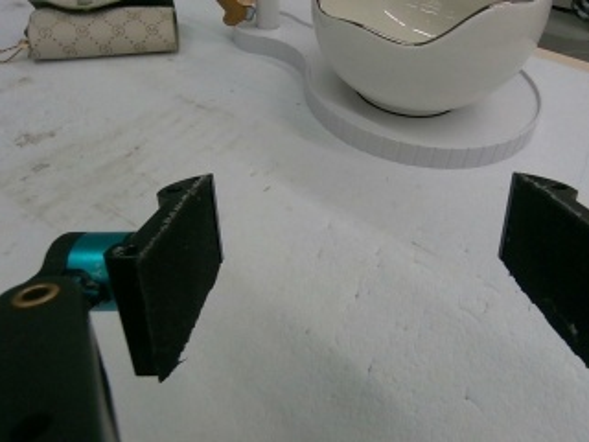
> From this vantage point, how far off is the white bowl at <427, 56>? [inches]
Depth: 7.5 in.
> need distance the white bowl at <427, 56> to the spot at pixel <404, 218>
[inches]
They're about 3.2 in apart.
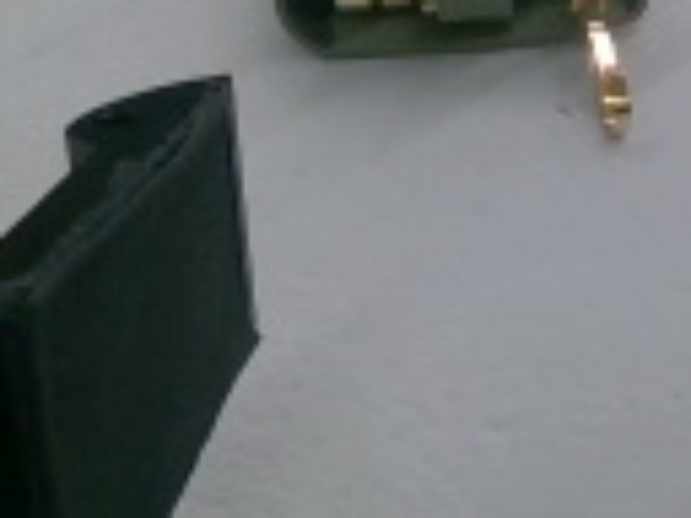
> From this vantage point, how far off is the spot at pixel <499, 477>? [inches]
Depth: 6.0 in.
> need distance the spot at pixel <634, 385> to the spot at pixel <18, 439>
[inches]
They're about 3.9 in apart.
